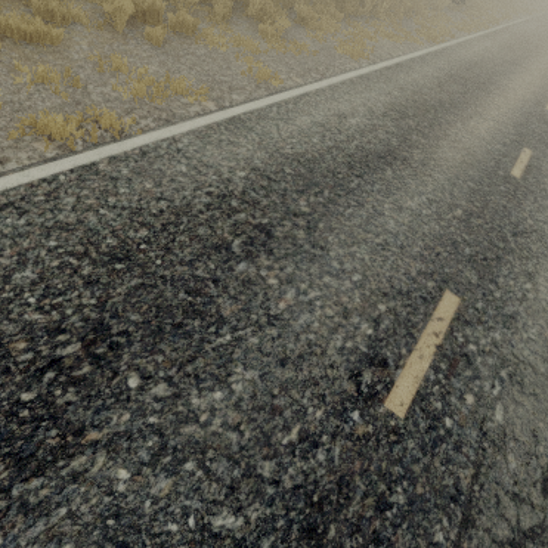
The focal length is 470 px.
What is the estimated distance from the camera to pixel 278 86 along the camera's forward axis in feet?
25.3

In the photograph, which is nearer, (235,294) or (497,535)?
(497,535)

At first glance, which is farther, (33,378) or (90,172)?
(90,172)

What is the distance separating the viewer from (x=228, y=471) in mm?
2894

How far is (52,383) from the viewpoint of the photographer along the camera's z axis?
3.05 metres

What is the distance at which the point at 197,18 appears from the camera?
807cm

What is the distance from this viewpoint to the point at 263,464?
117 inches

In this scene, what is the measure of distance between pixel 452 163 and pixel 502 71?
8.50 m

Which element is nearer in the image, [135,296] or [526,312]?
[135,296]

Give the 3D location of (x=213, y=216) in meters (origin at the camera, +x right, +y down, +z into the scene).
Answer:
(-0.54, -0.55, 4.59)

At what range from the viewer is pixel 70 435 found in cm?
286

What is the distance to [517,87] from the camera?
1226 cm

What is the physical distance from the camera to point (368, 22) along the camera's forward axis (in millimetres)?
12936

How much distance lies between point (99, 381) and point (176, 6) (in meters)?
7.75

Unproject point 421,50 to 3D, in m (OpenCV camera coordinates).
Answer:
(3.99, -6.01, 12.07)

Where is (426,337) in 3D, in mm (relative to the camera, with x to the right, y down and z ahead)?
(1387, 571, 4132)

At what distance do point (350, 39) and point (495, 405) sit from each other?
9786mm

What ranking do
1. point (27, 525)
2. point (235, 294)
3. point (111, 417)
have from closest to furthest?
1. point (27, 525)
2. point (111, 417)
3. point (235, 294)

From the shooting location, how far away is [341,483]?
2.99 metres

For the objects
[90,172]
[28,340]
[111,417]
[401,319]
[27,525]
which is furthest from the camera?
[90,172]

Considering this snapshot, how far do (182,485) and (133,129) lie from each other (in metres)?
4.12

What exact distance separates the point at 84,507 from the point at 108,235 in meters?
2.12

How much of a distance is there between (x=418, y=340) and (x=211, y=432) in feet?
6.53
